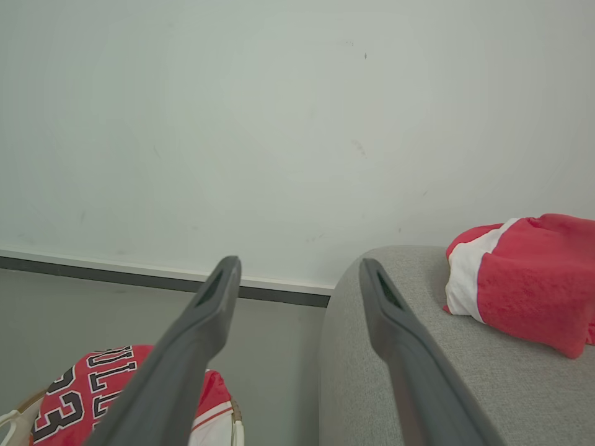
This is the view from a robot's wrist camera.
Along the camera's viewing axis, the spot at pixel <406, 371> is 6 cm out.
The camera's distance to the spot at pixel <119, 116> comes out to 64 cm.
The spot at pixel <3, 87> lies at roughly 63 cm from the camera.
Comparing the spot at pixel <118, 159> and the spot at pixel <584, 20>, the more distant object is the spot at pixel <118, 159>.
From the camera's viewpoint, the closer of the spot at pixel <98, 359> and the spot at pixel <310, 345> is the spot at pixel <98, 359>.
